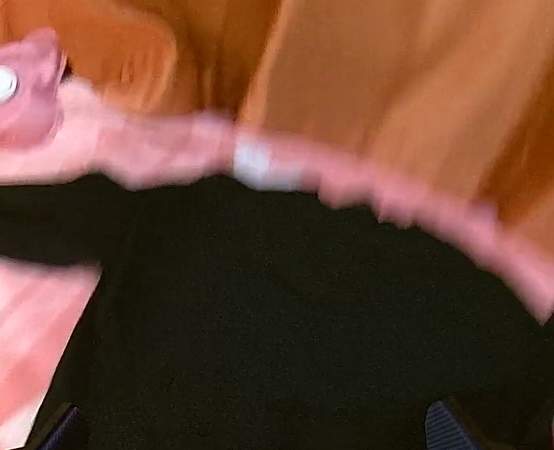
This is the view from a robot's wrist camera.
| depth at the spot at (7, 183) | 0.337 meters |
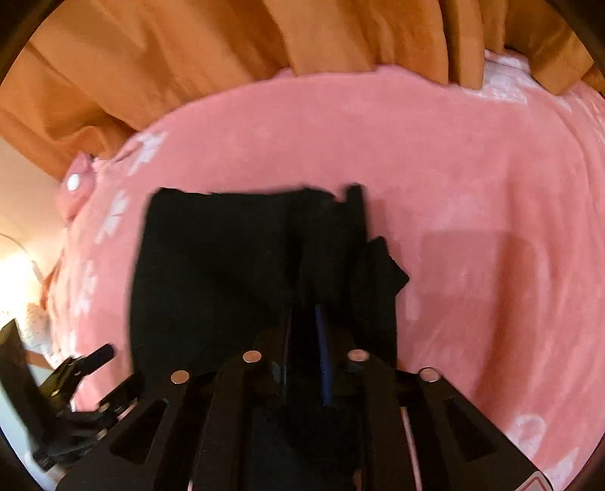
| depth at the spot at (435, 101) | 0.266 meters |
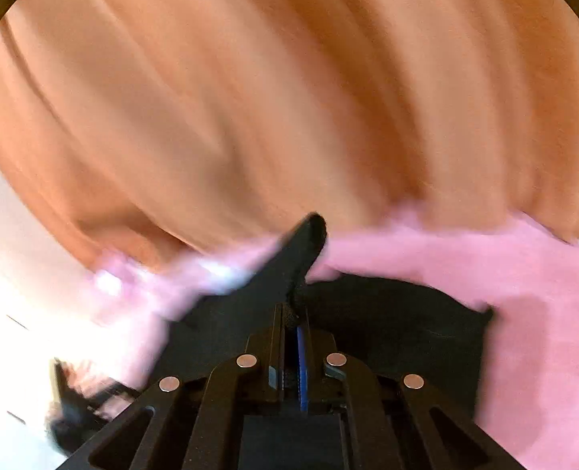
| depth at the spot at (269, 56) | 0.176 meters |
